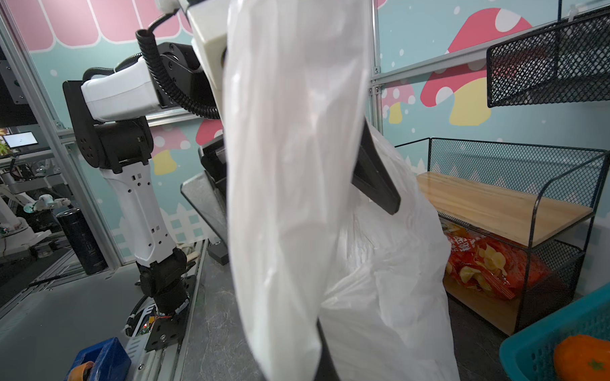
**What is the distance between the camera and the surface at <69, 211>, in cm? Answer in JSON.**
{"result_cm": 69.0}

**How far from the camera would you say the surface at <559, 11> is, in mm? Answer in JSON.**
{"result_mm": 356}

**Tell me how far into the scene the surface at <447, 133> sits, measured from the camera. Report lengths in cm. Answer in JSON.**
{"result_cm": 63.9}

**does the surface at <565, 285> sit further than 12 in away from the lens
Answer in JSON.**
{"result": true}

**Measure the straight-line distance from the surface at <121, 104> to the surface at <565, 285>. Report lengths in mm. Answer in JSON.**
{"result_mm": 751}

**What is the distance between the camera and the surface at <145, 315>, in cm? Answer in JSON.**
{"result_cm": 53.0}

